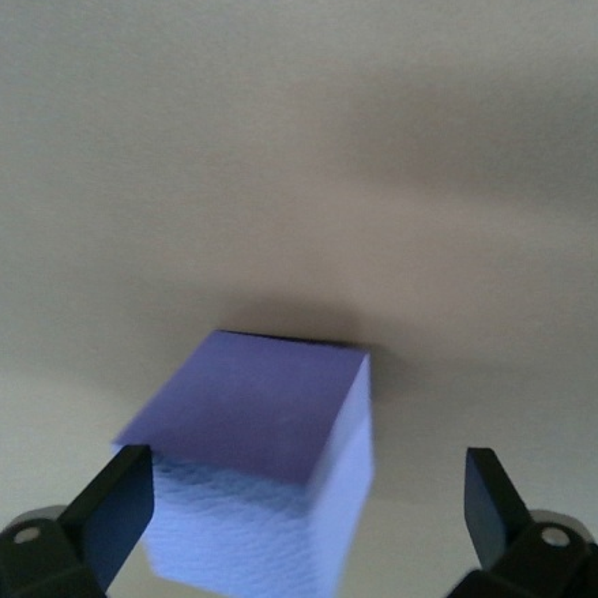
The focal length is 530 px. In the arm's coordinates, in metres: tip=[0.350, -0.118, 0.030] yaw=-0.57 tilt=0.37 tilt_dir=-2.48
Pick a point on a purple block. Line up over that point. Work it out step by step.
Purple block: at (258, 431)
Spot straight below the gripper: (309, 476)
Gap right in the picture: about -0.013 m
Gap up in the picture: about 0.022 m
Picture right, in the arm's axes = (cos(yaw), sin(yaw)) = (cos(-0.57), sin(-0.57)) = (0.842, -0.540)
Picture up, in the arm's axes = (-sin(yaw), cos(yaw)) = (0.540, 0.842)
Move = gap right * picture right + gap up * picture up = -0.013 * (0.842, -0.540) + 0.022 * (0.540, 0.842) = (0.001, 0.026) m
Goal = tip + move = (0.350, -0.118) + (0.001, 0.026) = (0.351, -0.092) m
Length of the move = sqrt(0.001^2 + 0.026^2) = 0.026 m
Lined up before moving (within 0.02 m)? 0.026 >= 0.02, so no
